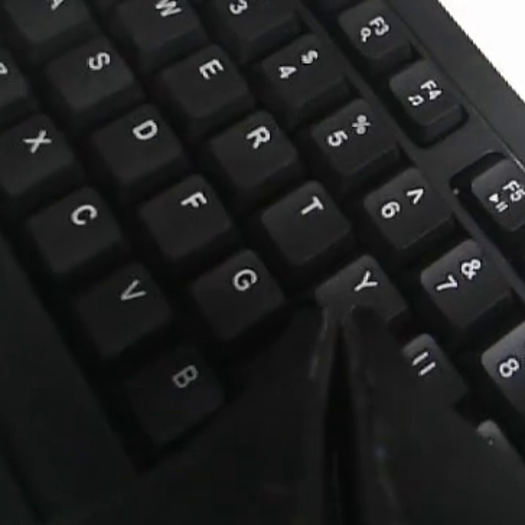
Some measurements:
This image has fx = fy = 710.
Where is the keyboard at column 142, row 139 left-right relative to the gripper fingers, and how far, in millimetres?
left 39 mm
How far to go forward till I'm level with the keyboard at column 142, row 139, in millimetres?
40 mm
